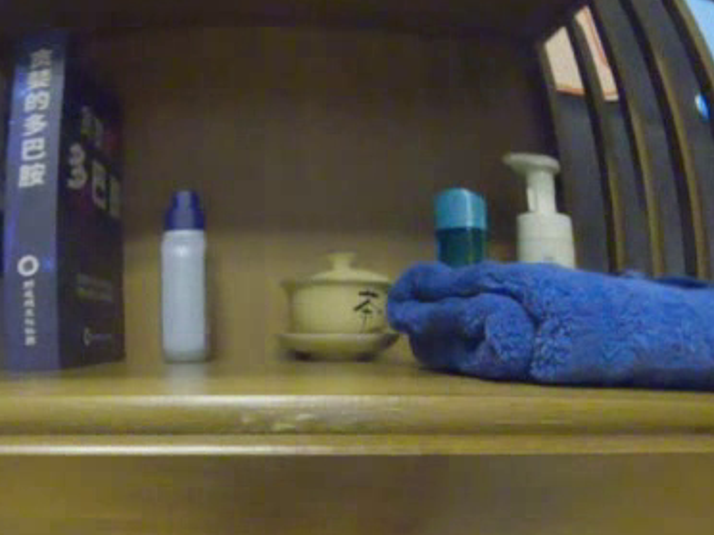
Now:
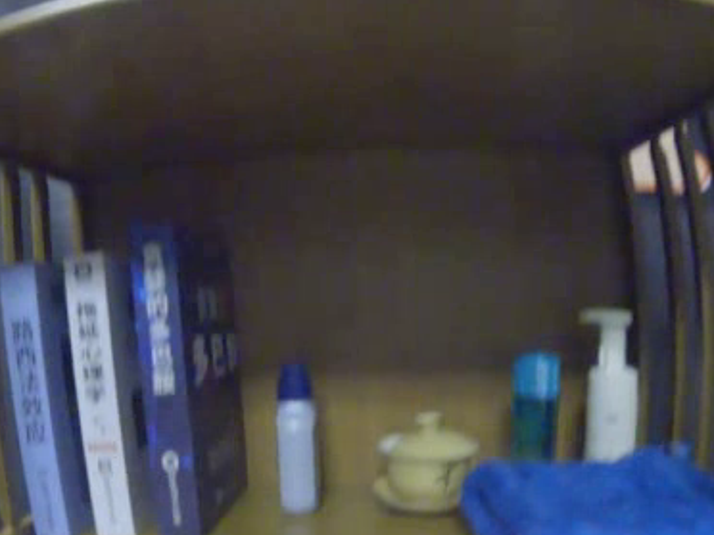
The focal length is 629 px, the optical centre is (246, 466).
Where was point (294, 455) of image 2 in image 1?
[181, 288]
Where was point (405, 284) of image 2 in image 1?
[304, 157]
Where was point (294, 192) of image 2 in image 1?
[204, 77]
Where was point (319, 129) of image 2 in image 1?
[236, 13]
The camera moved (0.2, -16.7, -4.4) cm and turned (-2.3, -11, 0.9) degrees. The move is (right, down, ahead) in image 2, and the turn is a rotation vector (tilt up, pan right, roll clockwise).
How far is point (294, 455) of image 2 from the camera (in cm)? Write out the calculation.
Same point in image 1: (181, 288)
Lens distortion: too large to triangulate
Depth ~ 50.4 cm
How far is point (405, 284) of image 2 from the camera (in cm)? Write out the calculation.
Same point in image 1: (304, 157)
Lens distortion: too large to triangulate
Depth ~ 53.4 cm
